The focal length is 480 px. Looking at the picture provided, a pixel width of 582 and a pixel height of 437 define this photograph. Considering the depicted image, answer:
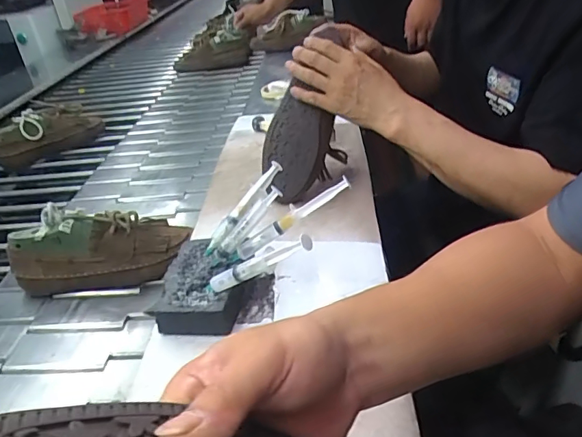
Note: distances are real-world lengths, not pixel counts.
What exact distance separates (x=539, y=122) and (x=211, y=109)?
87.3 cm

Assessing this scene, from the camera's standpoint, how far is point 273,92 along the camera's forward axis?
3.828 ft

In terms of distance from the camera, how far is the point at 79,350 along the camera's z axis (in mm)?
570

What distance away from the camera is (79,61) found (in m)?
2.29

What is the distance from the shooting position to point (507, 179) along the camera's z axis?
593 mm

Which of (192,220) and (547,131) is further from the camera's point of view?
(192,220)

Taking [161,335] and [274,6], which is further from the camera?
[274,6]

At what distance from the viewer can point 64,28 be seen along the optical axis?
7.318 feet

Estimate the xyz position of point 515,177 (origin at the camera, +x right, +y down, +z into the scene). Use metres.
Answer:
(0.275, -0.051, 0.589)

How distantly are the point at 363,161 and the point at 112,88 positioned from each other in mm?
1261

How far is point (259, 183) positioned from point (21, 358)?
349 millimetres

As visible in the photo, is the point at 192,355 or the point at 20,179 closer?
the point at 192,355

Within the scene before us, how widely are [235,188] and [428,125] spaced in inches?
12.22

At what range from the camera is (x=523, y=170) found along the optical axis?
58.5cm

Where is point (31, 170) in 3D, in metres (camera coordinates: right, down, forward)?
(-0.582, -0.107, 1.077)

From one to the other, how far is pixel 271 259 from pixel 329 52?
0.33 m

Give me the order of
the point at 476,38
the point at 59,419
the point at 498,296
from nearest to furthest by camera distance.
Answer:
1. the point at 59,419
2. the point at 498,296
3. the point at 476,38

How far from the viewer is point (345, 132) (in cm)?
85.7

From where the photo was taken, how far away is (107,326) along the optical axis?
1.994ft

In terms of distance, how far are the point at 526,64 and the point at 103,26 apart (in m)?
2.39

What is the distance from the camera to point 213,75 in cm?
163.7

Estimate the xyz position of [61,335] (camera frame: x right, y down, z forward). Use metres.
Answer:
(-0.286, 0.146, 0.600)

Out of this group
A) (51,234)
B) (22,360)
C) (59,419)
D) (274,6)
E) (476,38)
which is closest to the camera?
(59,419)
